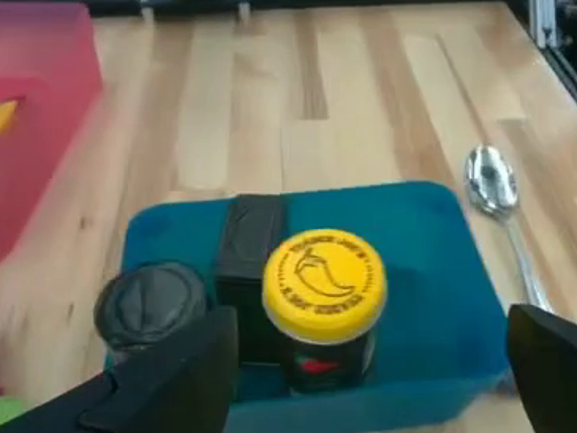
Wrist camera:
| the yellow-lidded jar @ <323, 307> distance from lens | 19.3 cm |
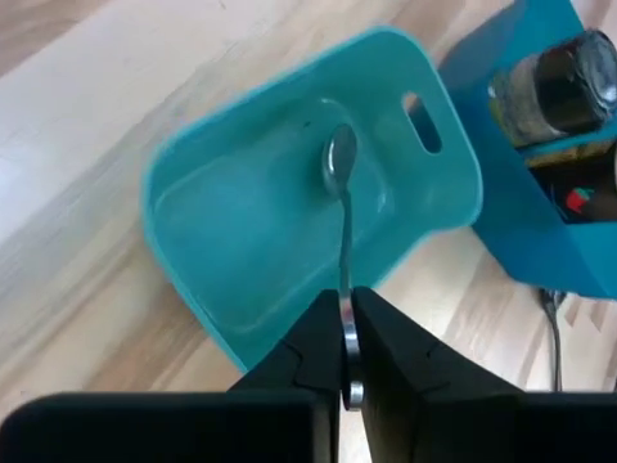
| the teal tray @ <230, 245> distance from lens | 20.0 cm |
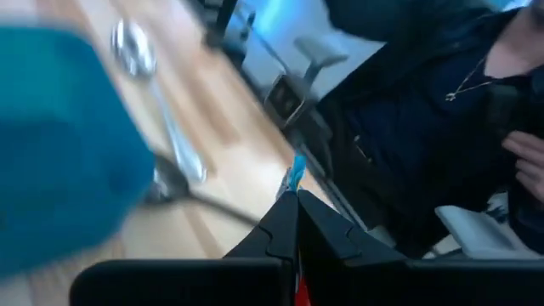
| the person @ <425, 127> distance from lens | 62.3 cm |
